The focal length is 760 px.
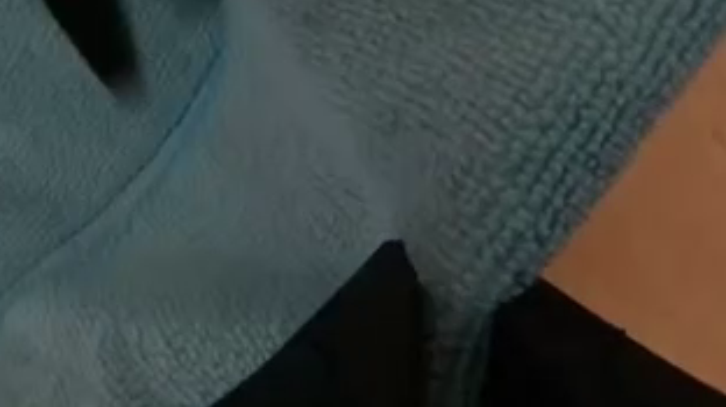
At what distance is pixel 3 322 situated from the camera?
0.163 metres

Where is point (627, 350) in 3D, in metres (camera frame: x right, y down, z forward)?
(0.025, 0.014, 0.072)

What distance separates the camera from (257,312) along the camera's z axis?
13.4 cm

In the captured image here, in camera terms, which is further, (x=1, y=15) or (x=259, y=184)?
(x=1, y=15)

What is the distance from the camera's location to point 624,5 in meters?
0.089

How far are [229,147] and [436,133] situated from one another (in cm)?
5.8

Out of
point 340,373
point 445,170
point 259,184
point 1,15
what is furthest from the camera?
point 1,15

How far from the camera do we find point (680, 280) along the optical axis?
152 millimetres

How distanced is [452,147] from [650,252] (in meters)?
0.075

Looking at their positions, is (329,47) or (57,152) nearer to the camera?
(329,47)

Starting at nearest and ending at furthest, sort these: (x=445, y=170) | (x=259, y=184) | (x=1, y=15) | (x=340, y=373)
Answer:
(x=340, y=373), (x=445, y=170), (x=259, y=184), (x=1, y=15)

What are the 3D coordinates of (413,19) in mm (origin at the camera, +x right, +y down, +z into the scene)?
(7, -25, 102)

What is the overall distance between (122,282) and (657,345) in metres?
0.108

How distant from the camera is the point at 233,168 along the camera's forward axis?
143 millimetres

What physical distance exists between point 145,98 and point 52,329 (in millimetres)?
51

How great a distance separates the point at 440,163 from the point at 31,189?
4.08 inches

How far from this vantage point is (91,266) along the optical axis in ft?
0.512

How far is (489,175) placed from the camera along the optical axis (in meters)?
0.094

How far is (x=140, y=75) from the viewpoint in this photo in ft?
0.522

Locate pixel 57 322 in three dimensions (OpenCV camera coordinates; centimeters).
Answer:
(-6.2, 2.4, 15.6)

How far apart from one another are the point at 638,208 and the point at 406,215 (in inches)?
2.84

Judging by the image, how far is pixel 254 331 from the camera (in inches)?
5.25

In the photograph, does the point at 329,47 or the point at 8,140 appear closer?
the point at 329,47
